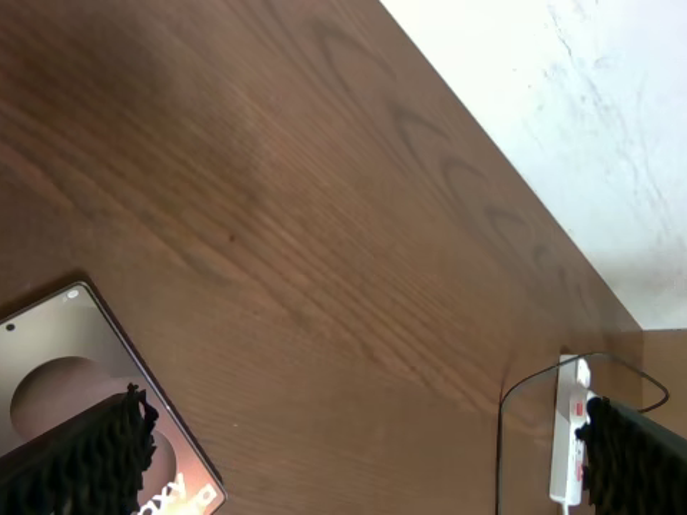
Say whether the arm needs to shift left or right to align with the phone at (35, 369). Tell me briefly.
The phone at (35, 369) is positioned to the gripper's left.
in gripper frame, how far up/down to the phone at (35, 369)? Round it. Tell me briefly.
It's 8 cm down in the gripper's frame.
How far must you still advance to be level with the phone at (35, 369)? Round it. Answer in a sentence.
Along the gripper's pointing direction, the phone at (35, 369) lies ahead of the fingertips by 11 cm.
